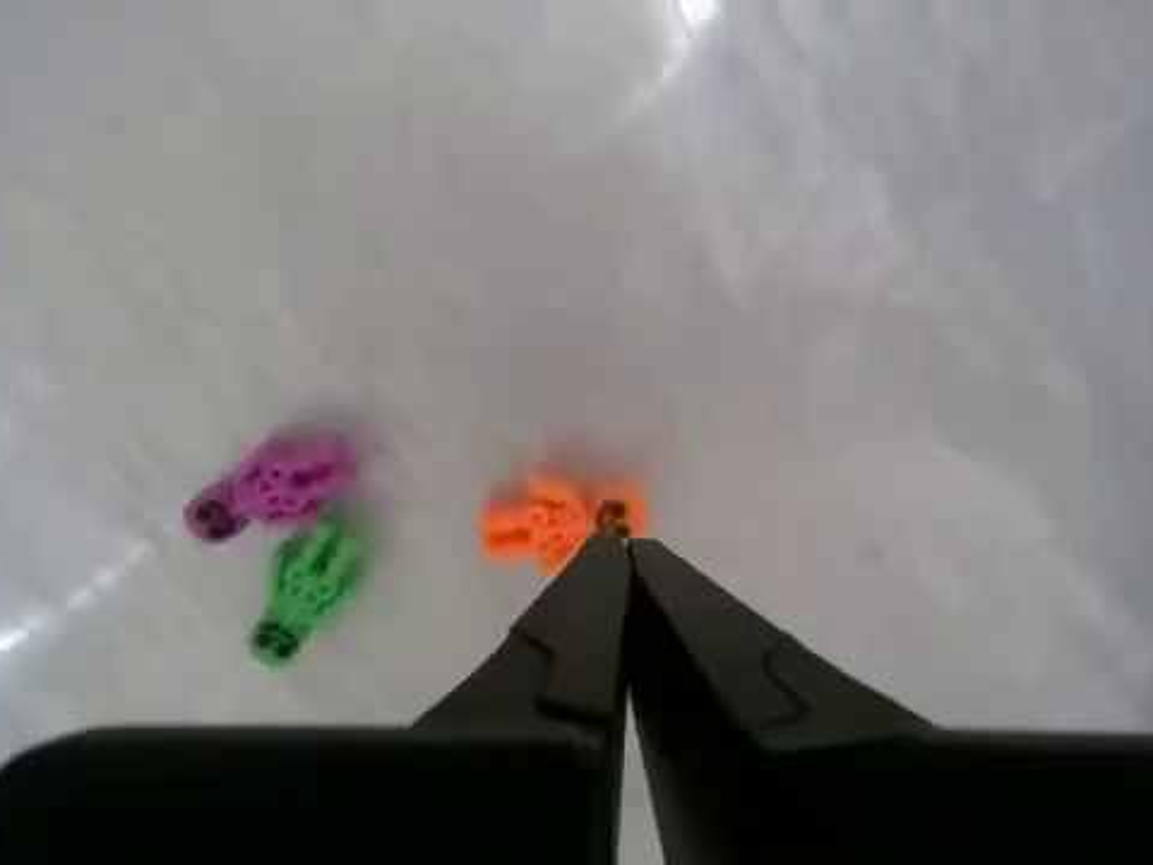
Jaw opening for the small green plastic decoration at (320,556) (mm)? 16 millimetres
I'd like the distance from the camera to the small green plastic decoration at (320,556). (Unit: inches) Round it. 6 inches
